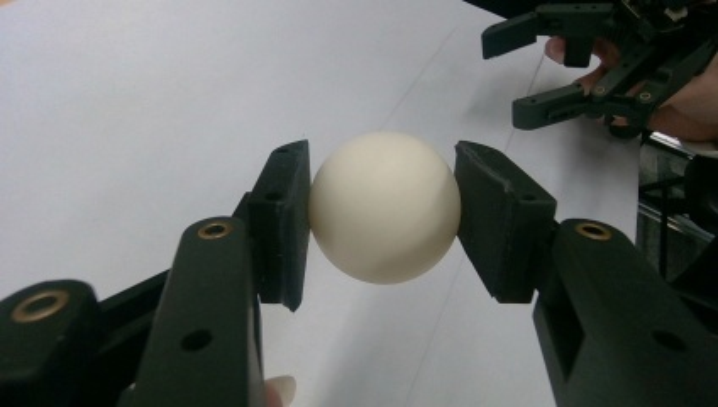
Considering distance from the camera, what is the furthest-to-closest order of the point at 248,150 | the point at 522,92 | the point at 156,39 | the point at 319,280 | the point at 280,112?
the point at 522,92, the point at 156,39, the point at 280,112, the point at 248,150, the point at 319,280

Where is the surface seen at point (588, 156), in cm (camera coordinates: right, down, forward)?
(19.2, -3.9, 30.5)

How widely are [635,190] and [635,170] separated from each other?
0.025 metres

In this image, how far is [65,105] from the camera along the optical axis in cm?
24.0

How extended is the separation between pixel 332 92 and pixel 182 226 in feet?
0.511

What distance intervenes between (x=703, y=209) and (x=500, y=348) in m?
0.220

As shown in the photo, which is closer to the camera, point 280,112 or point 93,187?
point 93,187

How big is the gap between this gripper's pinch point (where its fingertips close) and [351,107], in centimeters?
19.5

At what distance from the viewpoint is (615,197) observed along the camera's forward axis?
0.931 feet

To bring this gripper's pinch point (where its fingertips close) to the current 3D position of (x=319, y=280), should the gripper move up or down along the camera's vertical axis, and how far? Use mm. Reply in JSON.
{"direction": "down", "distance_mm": 48}

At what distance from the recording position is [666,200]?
127.1cm

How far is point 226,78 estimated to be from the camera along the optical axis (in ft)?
0.923

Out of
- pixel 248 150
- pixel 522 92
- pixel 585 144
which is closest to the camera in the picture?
pixel 248 150

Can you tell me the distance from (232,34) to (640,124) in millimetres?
308

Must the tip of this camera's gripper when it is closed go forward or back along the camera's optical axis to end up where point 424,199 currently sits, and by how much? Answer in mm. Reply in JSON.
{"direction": "back", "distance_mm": 31}

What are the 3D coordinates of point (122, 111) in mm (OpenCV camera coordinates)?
(-160, -63, 246)

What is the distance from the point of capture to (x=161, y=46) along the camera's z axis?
288 mm

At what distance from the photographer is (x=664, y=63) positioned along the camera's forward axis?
8.46 inches

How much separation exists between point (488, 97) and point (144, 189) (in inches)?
11.09

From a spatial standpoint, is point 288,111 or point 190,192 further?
point 288,111

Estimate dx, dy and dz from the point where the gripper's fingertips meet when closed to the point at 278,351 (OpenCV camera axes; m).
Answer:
(-0.044, 0.078, 0.074)

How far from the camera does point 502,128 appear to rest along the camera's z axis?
0.308m

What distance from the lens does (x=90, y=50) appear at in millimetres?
273

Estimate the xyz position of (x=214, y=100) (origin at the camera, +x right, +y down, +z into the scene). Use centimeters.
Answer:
(-10.5, -7.5, 26.7)

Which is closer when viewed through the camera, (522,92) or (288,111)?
(288,111)

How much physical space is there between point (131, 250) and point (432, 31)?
335 mm

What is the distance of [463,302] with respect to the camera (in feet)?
0.703
